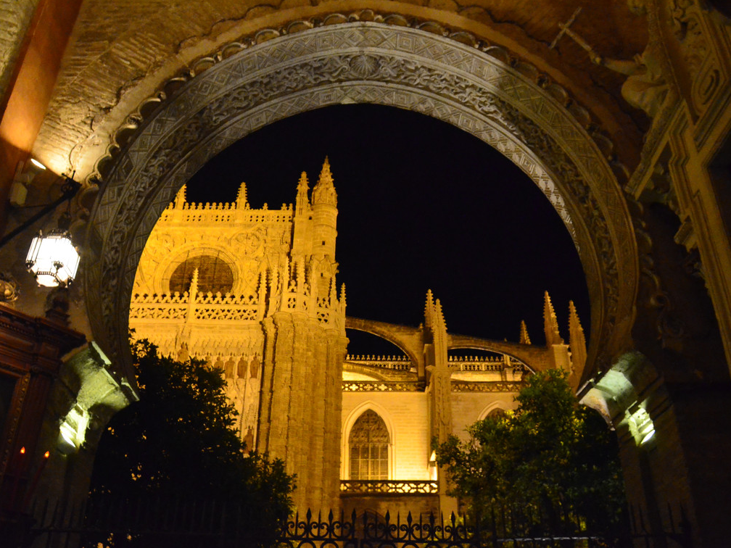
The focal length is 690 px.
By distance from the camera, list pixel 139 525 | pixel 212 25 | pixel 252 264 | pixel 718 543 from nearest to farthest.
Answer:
pixel 718 543
pixel 139 525
pixel 212 25
pixel 252 264

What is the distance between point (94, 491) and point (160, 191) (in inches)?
281

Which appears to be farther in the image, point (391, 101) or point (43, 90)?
point (391, 101)

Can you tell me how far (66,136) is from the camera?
26.1ft

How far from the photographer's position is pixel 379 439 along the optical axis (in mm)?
37358

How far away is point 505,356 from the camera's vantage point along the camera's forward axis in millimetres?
43461

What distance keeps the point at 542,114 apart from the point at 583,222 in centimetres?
144

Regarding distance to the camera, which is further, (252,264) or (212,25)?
(252,264)

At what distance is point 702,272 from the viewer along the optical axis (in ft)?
20.9

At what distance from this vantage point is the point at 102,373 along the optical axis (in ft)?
24.2

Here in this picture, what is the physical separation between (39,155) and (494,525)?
622 centimetres

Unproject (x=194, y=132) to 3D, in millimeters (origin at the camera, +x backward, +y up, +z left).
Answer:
(-9028, 1851, 2229)

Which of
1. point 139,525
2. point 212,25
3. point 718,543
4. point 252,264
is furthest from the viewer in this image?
point 252,264

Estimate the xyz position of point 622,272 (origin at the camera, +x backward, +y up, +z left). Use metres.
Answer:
(-7.28, 0.01, -2.73)

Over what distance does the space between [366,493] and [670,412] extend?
1129 inches

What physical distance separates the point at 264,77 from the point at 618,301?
5.34 metres

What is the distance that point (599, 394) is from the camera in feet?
24.2

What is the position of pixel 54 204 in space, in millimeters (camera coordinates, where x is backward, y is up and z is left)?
(-7383, 737, 3315)

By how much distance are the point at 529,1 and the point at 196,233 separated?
30.9 m

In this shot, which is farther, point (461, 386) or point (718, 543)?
point (461, 386)

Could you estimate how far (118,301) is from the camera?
8.19 metres

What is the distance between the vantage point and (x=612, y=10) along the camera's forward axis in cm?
791

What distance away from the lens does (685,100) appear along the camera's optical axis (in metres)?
5.89
